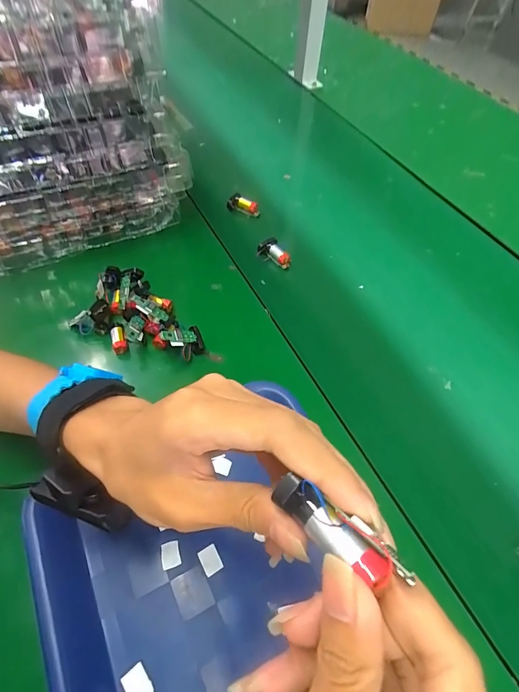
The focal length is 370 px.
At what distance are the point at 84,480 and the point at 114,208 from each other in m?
0.37

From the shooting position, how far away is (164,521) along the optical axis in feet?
0.56

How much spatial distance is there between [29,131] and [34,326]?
25.5 centimetres

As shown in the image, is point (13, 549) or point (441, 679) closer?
point (441, 679)

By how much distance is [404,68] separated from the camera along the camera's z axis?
0.87m

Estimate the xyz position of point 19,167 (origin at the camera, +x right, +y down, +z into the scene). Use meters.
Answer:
(-0.254, -0.190, 0.395)

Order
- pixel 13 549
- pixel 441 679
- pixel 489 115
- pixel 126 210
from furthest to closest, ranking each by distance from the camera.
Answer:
pixel 489 115, pixel 126 210, pixel 13 549, pixel 441 679

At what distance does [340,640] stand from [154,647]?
0.773 feet

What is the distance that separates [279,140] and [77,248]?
535 mm

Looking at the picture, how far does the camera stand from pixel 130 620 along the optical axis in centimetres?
28.8

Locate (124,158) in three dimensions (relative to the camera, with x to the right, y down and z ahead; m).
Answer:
(-0.165, -0.230, 0.457)

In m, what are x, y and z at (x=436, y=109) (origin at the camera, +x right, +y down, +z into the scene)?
(0.394, -0.526, 0.830)

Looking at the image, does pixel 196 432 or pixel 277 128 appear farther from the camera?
pixel 277 128

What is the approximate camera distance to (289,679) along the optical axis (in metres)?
0.13

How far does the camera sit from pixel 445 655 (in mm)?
110

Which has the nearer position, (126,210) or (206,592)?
(206,592)

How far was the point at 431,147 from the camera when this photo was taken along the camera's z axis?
75.6 cm

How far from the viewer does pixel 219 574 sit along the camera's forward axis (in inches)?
12.07

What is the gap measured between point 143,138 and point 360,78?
70.5 centimetres

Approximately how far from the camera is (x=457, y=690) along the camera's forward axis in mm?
104

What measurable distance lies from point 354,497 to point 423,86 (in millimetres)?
1044

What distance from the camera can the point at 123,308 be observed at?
1.459 feet

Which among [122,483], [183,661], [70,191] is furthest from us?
[70,191]
